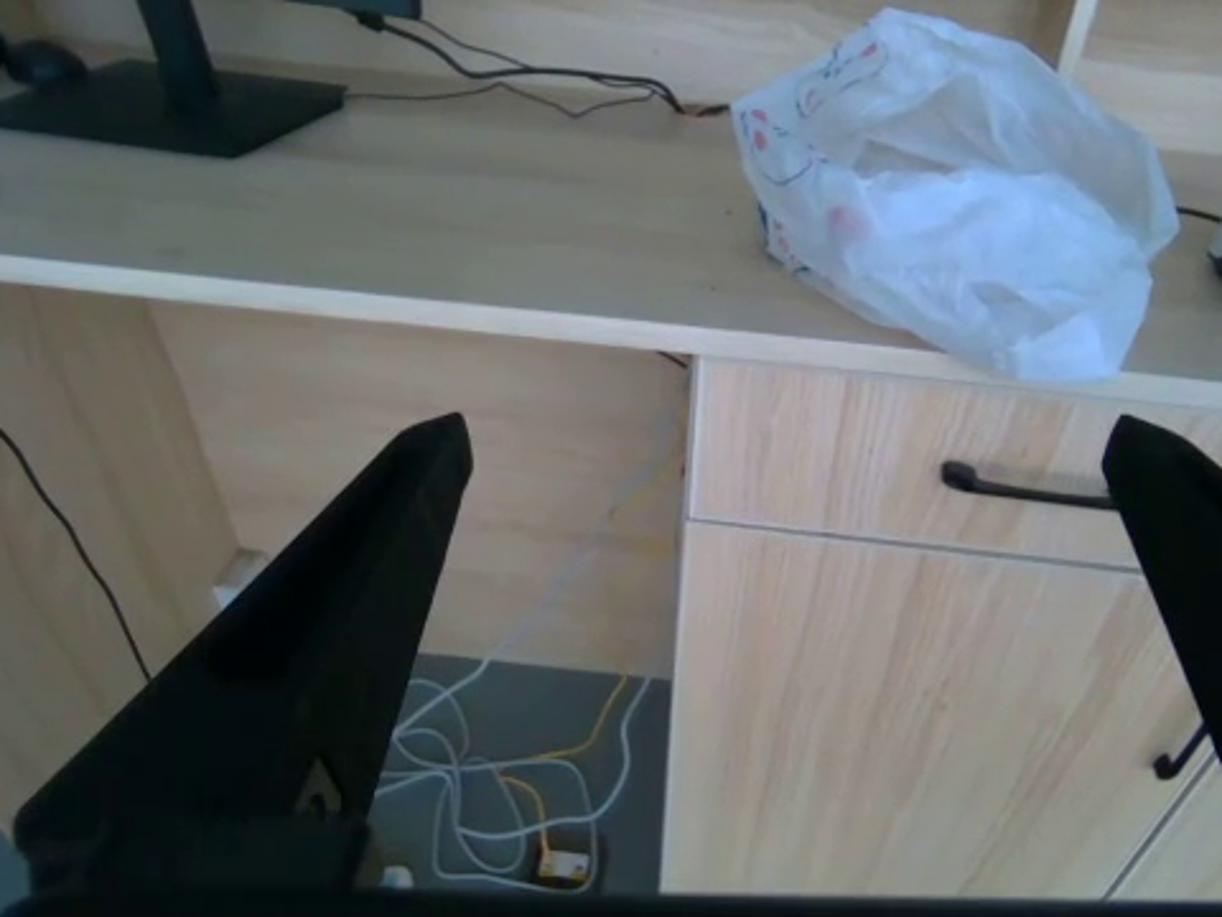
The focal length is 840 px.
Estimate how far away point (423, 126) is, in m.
0.728
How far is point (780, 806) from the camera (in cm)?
76.8
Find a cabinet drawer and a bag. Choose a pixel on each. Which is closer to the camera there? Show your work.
Cabinet drawer: at (933, 701), depth ≈ 66.6 cm
Bag: at (968, 202), depth ≈ 42.8 cm
Depths: 42.8 < 66.6
Closer to the camera: bag
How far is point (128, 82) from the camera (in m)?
0.723
